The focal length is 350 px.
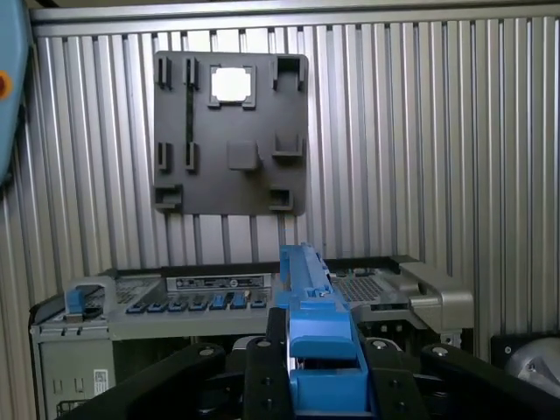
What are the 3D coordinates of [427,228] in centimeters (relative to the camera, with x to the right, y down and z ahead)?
(20.9, 2.0, 48.9)

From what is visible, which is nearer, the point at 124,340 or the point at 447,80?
the point at 124,340

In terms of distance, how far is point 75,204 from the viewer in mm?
471

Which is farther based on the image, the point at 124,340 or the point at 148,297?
the point at 148,297

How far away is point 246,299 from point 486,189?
1.221 feet

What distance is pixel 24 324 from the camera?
0.48m

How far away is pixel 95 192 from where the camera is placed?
47.2cm

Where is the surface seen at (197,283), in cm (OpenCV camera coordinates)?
(-10.9, 9.0, 45.9)

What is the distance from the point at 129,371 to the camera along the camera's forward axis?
1.171 feet

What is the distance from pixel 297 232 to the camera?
1.590ft

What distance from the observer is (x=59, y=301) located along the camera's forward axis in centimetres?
34.5

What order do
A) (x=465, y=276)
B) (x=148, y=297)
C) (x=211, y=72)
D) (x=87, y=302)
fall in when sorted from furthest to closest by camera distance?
1. (x=465, y=276)
2. (x=211, y=72)
3. (x=148, y=297)
4. (x=87, y=302)

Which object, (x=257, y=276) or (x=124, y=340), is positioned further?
(x=257, y=276)

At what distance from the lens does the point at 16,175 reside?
1.536ft

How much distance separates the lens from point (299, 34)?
1.561 ft

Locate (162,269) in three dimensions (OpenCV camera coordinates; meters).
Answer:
(-0.158, 0.074, 0.466)

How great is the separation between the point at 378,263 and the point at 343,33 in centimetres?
32.1

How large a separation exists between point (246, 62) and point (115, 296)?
33.3 centimetres

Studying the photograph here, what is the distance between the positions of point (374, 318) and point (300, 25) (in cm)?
39.2

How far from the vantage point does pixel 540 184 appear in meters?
0.49

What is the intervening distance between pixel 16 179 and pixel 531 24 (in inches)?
29.42

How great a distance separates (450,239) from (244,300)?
0.31 metres

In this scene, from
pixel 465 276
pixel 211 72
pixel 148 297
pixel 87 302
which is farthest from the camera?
pixel 465 276
